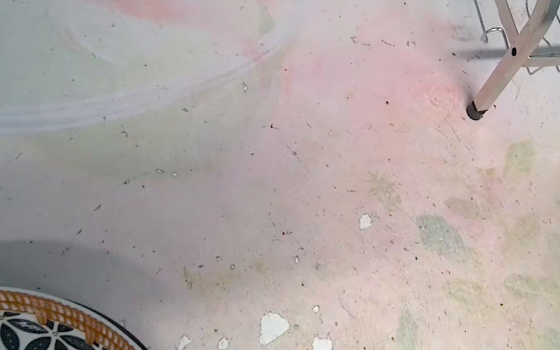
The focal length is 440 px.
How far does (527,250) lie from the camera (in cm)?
33.8

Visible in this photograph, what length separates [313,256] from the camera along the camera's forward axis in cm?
32.4

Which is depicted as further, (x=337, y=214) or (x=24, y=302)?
(x=337, y=214)

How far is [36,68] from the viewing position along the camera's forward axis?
357 millimetres

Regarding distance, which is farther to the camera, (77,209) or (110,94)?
(110,94)

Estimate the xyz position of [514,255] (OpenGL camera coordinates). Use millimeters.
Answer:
(195, -64, -336)

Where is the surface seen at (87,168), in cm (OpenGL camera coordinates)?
(-11.7, 0.3, -33.5)

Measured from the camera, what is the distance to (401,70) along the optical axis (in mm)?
389

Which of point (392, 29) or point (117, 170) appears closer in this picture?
point (117, 170)

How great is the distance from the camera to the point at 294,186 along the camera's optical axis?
342mm

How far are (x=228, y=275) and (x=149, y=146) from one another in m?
0.10

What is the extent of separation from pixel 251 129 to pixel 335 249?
0.10 metres

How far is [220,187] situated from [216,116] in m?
0.05

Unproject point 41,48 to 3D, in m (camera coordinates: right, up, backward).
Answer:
(-0.151, 0.078, -0.363)

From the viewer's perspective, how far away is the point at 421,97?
0.38 meters

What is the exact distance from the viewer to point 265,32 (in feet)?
1.27

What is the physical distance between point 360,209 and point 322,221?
0.104ft

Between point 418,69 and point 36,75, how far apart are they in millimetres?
281

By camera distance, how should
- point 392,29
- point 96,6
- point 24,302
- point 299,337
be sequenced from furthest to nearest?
point 392,29 → point 96,6 → point 299,337 → point 24,302

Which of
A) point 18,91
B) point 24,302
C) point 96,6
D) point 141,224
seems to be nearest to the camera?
point 24,302

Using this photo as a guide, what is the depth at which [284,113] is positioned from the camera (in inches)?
14.28

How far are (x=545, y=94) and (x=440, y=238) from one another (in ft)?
0.64

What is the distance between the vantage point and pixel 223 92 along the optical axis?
0.36m
